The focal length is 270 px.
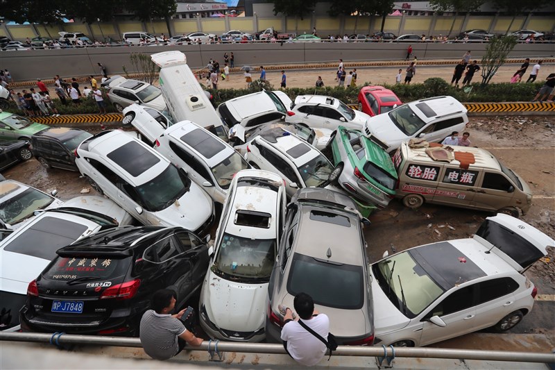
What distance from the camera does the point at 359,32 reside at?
3459cm

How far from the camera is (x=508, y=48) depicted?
13391 mm

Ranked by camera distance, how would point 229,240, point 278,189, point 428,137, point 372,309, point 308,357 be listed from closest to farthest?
point 308,357, point 372,309, point 229,240, point 278,189, point 428,137

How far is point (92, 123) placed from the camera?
45.1 feet

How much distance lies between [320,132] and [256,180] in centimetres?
519

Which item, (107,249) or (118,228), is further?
(118,228)

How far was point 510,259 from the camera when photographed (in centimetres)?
488

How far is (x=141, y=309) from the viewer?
4168 mm

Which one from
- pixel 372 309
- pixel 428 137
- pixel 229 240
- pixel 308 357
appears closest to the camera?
pixel 308 357

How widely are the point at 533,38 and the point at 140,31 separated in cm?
4491

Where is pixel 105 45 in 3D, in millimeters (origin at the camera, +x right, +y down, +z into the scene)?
(-14933, -12079, 23234)

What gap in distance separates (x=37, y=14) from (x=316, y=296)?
4302cm

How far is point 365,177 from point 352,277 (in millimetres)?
3380

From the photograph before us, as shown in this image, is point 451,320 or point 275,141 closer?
point 451,320

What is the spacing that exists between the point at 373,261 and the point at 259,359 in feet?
15.9

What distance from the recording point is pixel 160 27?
34.8 m

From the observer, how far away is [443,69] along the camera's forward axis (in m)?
22.0

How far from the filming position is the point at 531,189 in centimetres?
866

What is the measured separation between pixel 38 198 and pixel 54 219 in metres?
2.06

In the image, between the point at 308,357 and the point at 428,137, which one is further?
the point at 428,137

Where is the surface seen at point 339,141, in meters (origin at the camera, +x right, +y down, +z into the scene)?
(1.98, -1.37, 8.55)

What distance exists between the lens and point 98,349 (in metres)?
2.77

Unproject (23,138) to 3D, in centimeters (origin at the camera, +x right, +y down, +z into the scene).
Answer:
(-1063, -194, 1122)
